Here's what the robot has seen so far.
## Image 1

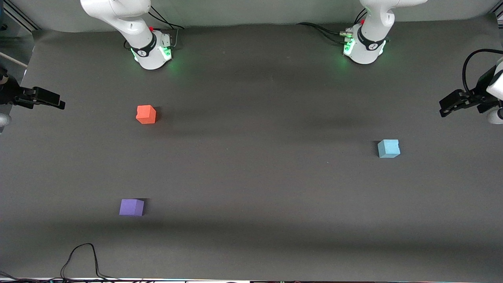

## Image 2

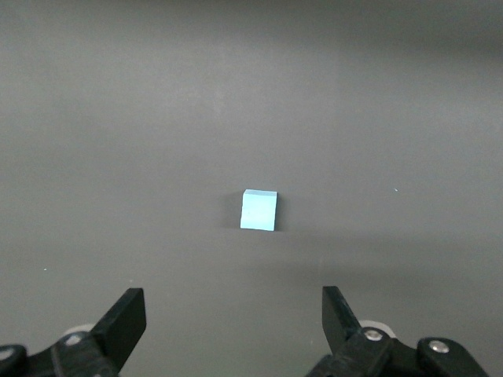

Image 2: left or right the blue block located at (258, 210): Right.
